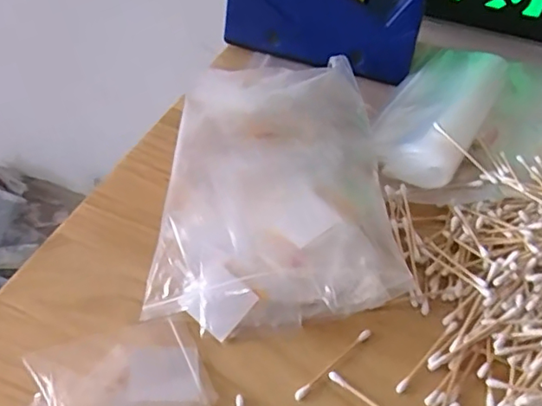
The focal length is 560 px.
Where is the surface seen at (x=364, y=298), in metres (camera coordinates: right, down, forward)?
(0.062, 0.063, 0.370)

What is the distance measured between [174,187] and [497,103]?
0.33 meters

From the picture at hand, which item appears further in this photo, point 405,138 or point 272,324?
point 405,138

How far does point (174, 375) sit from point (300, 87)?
0.859 feet

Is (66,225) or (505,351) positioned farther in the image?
(66,225)

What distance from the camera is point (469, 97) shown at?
1.755 feet

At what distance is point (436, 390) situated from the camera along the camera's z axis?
356 mm

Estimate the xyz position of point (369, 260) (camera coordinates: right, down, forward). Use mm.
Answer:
(66, 38, 376)

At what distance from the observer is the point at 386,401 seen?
35.1 cm

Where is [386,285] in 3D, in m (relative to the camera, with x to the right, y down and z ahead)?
(0.077, 0.055, 0.370)

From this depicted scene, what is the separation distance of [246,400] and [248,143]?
0.632 feet

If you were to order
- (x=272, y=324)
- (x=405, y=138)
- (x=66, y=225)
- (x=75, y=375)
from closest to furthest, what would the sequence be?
(x=75, y=375)
(x=272, y=324)
(x=66, y=225)
(x=405, y=138)

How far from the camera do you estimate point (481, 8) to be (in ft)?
2.12

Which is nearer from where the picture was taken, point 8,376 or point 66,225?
point 8,376

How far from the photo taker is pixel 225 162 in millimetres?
427

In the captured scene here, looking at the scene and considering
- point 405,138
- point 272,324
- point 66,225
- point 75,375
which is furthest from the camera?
point 405,138

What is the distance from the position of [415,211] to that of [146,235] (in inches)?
8.48

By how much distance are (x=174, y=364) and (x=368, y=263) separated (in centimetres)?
14.2

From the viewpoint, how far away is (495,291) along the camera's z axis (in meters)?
0.38

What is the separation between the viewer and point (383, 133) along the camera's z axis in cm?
50.4

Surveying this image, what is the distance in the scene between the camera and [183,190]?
41.5 cm

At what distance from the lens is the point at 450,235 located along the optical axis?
432 millimetres

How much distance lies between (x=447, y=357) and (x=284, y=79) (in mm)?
272
